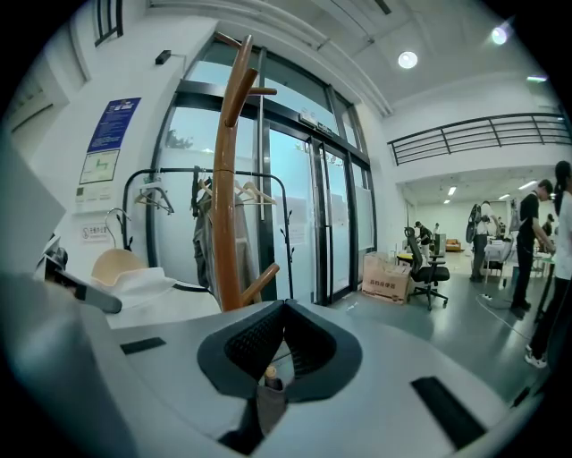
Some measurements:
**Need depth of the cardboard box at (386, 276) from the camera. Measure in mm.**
Looks like 1710 mm.

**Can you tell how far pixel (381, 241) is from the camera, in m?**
Around 2.596 m.

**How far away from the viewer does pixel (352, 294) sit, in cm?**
Maybe 205.2 cm.

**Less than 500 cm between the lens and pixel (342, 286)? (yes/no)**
yes

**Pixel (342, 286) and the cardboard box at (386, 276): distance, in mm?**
My estimate is 703 mm.

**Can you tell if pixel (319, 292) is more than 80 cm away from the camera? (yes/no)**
yes

